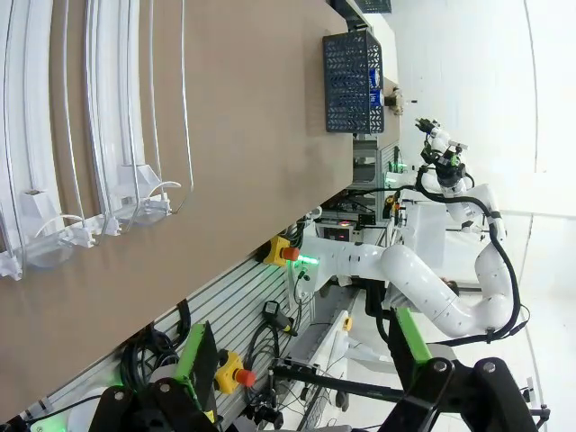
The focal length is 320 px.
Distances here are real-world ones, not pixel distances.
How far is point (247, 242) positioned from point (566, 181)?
486.0 cm

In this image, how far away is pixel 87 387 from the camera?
407 millimetres

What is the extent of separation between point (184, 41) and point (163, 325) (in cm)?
50.0

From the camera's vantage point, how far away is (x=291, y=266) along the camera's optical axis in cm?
104.9

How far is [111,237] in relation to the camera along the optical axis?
1.045 feet

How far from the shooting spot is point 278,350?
1023 millimetres

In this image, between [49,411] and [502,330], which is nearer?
[49,411]

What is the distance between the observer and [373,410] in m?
2.65

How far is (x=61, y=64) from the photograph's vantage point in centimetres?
22.5

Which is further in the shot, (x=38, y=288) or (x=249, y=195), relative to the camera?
(x=249, y=195)

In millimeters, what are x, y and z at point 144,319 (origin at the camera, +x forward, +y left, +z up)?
(372, 190, -109)

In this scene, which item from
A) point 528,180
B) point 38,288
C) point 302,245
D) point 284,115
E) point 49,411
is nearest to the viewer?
point 38,288

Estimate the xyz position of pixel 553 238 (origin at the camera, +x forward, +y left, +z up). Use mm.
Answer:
(3628, -3702, -89)

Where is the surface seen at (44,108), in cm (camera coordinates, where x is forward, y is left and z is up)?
(21.8, 22.7, 11.3)

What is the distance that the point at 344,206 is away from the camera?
3114mm

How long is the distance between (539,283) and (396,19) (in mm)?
4496

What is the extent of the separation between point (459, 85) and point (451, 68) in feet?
0.86

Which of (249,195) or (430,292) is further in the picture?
(430,292)

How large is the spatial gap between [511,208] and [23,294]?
4985 mm

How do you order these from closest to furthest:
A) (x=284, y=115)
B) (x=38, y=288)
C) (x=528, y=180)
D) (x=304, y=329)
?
1. (x=38, y=288)
2. (x=284, y=115)
3. (x=304, y=329)
4. (x=528, y=180)

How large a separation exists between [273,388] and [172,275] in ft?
1.98

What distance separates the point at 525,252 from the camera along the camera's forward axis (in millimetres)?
3909

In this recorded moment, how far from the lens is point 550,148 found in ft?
11.34
